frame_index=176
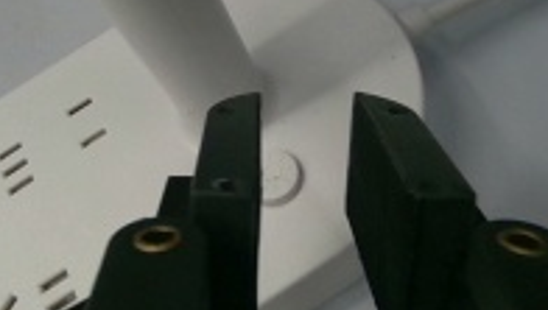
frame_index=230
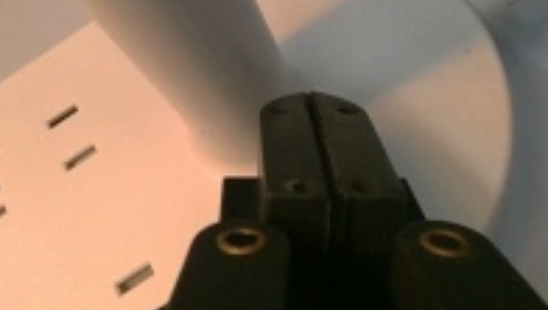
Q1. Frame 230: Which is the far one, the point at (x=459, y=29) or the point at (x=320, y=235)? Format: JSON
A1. {"estimate": "point at (x=459, y=29)"}

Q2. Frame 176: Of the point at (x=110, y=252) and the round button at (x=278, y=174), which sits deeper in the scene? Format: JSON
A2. {"estimate": "round button at (x=278, y=174)"}

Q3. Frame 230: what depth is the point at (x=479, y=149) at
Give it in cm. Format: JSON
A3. {"estimate_cm": 11.5}

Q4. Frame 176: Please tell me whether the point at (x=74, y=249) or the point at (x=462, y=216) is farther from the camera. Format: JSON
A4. {"estimate": "point at (x=74, y=249)"}

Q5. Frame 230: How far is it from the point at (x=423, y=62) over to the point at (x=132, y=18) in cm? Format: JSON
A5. {"estimate_cm": 6.7}

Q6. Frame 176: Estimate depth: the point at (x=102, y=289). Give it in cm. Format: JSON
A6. {"estimate_cm": 6.2}

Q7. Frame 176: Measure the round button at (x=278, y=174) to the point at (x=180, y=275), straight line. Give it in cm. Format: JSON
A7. {"estimate_cm": 8.6}

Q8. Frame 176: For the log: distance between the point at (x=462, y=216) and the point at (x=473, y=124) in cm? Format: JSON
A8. {"estimate_cm": 11.1}

